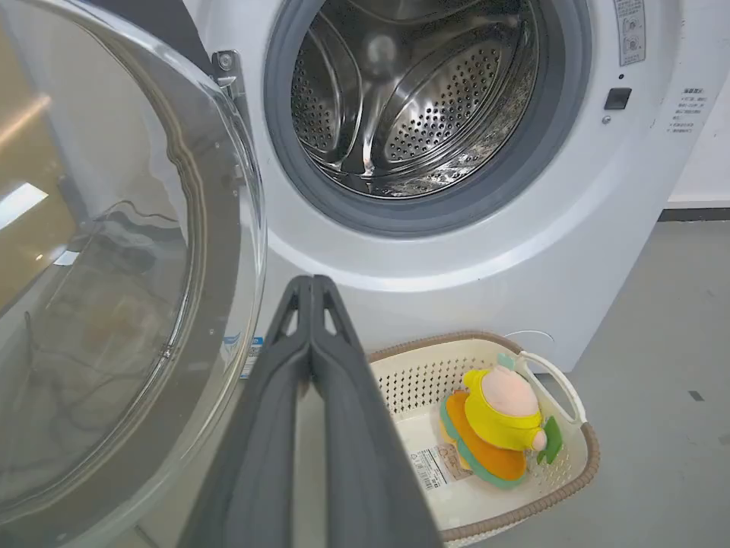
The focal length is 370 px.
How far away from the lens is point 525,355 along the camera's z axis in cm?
56.0

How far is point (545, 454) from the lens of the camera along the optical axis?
50.4cm

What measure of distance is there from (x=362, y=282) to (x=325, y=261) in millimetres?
62

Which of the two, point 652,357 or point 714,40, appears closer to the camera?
point 714,40

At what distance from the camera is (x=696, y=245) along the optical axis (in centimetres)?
104.4

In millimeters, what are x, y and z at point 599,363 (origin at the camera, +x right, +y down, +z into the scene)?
(436, 167, 746)

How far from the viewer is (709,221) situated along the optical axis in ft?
3.73

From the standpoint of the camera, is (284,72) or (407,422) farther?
(407,422)

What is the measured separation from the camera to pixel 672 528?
0.53 meters

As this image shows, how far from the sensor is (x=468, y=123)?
2.323 feet

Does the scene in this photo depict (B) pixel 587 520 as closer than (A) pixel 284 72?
No

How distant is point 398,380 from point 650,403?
1.460 ft

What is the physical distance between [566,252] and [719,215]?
3.204 ft

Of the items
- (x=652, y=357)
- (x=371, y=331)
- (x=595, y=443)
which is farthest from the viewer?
(x=652, y=357)

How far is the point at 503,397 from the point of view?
0.52m

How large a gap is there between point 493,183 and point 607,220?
0.488 ft

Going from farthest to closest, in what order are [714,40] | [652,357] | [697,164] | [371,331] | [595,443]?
1. [697,164]
2. [652,357]
3. [371,331]
4. [595,443]
5. [714,40]

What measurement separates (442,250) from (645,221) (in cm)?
24.9

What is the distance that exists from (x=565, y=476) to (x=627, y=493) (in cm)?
19.4

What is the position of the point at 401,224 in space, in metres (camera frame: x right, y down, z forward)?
(0.047, -0.065, 0.498)

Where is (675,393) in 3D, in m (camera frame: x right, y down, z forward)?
(0.540, 0.209, 0.698)

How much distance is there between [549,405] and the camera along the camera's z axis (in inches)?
20.74

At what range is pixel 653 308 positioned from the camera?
861mm
